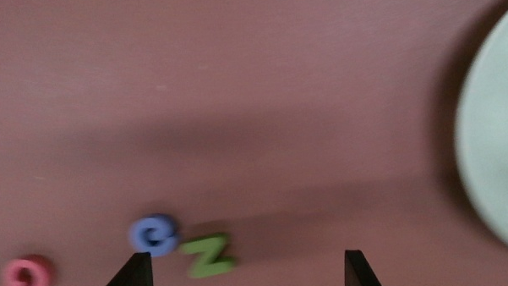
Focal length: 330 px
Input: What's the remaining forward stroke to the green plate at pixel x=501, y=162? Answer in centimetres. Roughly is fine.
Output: 6
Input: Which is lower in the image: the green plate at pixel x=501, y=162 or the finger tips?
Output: the finger tips
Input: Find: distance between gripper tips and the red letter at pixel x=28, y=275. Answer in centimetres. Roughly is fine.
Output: 21
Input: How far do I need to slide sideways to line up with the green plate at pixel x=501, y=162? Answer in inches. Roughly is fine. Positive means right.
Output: +7
